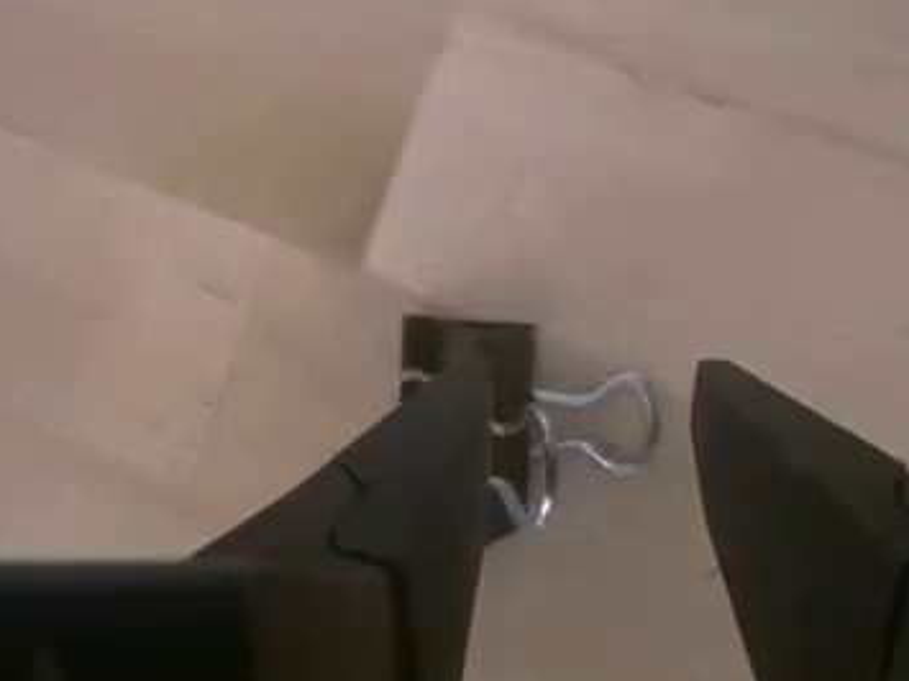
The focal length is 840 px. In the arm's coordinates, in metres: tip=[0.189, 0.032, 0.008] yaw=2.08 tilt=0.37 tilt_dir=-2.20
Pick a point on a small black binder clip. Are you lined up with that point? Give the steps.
Small black binder clip: at (523, 403)
Spot straight below the gripper: (615, 381)
Gap right in the image ≈ -0.014 m
Gap up in the image ≈ -0.002 m
Image right, in the arm's axes = (cos(yaw), sin(yaw)) = (cos(2.08), sin(2.08)) = (-0.487, 0.873)
Image up, in the arm's axes = (-sin(yaw), cos(yaw)) = (-0.873, -0.487)
Move = gap right × image right + gap up × image up = -0.014 × (-0.487, 0.873) + (-0.002) × (-0.873, -0.487) = (0.009, -0.011) m
Target = tip + move = (0.189, 0.032) + (0.009, -0.011) = (0.198, 0.021) m
Distance to move = √(0.009² + (-0.011)²) = 0.014 m
Lined up (within 0.02 m)? 0.014 < 0.02, so yes
